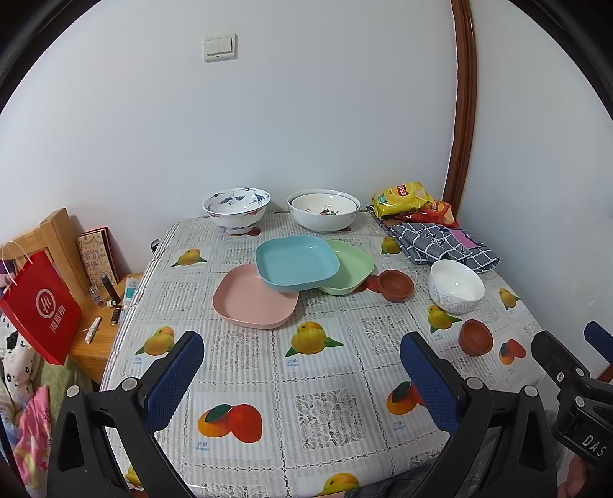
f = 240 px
**So how far away from us is the surface at <169, 346> in this picture? (Unit: millimeters) No need to be exact. Don't use digits.**
three hundred fifteen millimetres

**So how far away from us is the surface at <286, 239> in this picture? (Unit: millimeters) No need to be exact. Don't use digits.**
four hundred sixty-four millimetres

**So how far away from us is the surface at <338, 218> in this picture? (Unit: millimeters) No need to be exact. Don't use digits.**
five hundred fifty millimetres

**So how far away from us is the surface at <325, 345> in this picture? (Unit: millimeters) No need to be exact. Don't use digits.**
three hundred thirty-nine millimetres

**So how far away from us is the surface at <202, 121> in this picture? (Unit: millimeters) No need to be exact. Don't use digits.**
five hundred twenty-two millimetres

**So how far away from us is the surface at <389, 423> in this picture? (Unit: millimeters) No need to be exact. Don't use digits.**
two hundred thirty-six millimetres

**How far is the surface at <194, 86> from me, looking through this camera? (Unit: millimeters) No need to be exact. Don't use digits.**
four hundred fifty-four millimetres

